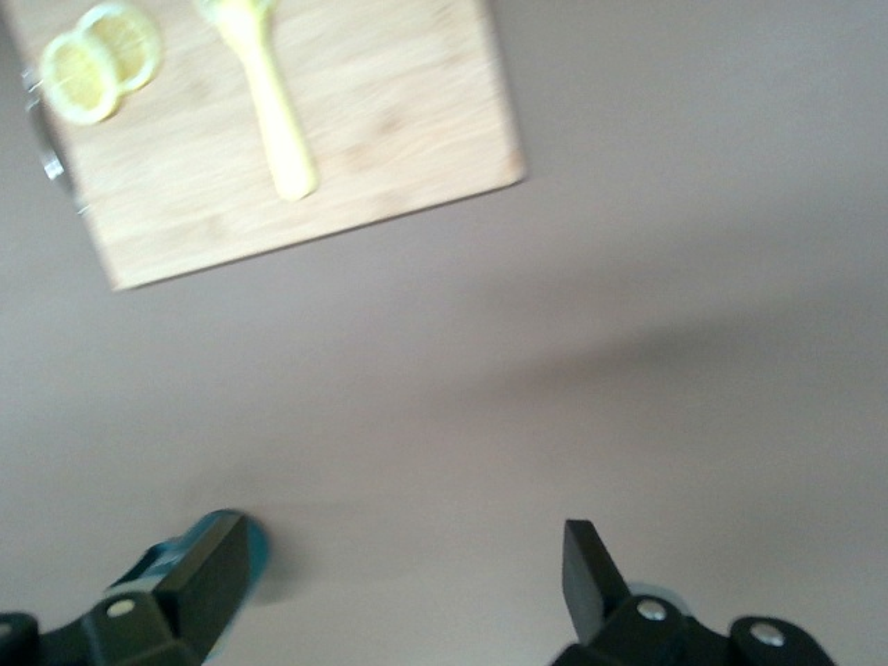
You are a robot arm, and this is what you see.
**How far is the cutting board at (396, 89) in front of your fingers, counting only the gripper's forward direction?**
9.7 in.

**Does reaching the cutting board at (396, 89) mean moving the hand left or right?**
Left.

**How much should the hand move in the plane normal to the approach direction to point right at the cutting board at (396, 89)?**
Left: 0.9 in / up: 8.2 in.

